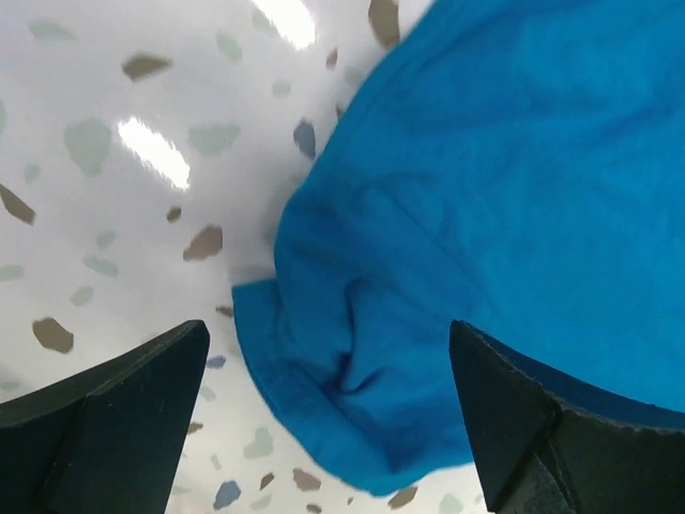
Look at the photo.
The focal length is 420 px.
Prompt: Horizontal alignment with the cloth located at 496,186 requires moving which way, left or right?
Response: Right.

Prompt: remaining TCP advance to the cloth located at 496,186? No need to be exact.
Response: 7 cm.

